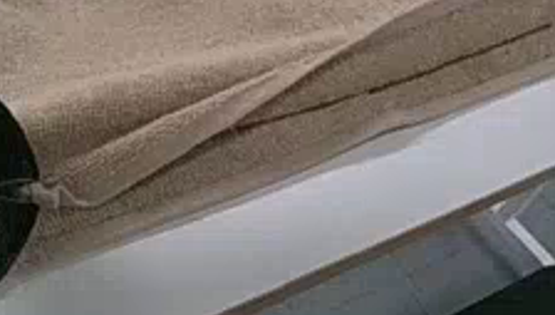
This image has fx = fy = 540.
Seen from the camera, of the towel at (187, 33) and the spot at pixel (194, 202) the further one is the towel at (187, 33).
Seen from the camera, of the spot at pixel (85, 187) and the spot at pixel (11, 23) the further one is the spot at pixel (11, 23).
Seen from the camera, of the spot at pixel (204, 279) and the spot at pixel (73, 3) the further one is the spot at pixel (73, 3).
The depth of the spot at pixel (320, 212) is 235 mm.
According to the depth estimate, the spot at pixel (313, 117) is 262 mm from the camera.
